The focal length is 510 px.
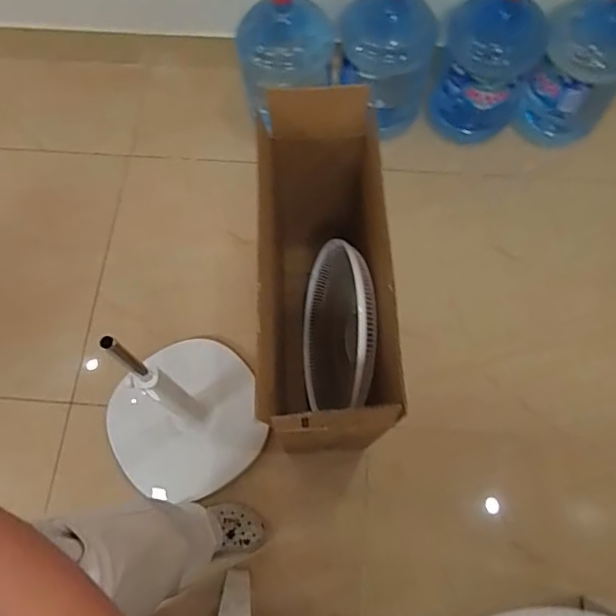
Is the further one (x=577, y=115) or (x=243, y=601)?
(x=577, y=115)

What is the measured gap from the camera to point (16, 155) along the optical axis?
1.664m

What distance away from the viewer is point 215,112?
5.497 feet

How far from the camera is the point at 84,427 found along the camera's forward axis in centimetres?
135.1

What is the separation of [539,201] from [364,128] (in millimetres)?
716

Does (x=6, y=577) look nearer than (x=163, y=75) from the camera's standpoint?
Yes

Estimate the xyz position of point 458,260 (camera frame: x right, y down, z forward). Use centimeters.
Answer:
(45.5, -14.5, 154.9)

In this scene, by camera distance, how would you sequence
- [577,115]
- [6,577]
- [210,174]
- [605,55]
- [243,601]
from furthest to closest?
[210,174]
[577,115]
[605,55]
[243,601]
[6,577]

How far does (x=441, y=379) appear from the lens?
4.767 ft

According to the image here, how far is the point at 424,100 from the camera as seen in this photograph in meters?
1.509

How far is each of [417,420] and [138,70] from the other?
1435mm

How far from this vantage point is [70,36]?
65.22 inches

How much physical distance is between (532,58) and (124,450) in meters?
1.459

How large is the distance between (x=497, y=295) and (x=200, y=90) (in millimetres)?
1148

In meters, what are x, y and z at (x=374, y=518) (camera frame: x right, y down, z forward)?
(0.160, 0.510, 1.240)

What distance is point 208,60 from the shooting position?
1.689 meters

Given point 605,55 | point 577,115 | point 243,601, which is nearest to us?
point 243,601

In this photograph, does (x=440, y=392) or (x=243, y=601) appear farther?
(x=440, y=392)

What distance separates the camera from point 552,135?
60.12 inches

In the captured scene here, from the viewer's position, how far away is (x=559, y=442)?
1.339m

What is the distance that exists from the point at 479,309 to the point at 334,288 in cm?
47.2

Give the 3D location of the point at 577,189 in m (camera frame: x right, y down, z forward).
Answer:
(0.778, -0.342, 1.484)

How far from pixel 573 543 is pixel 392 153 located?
121.8 centimetres
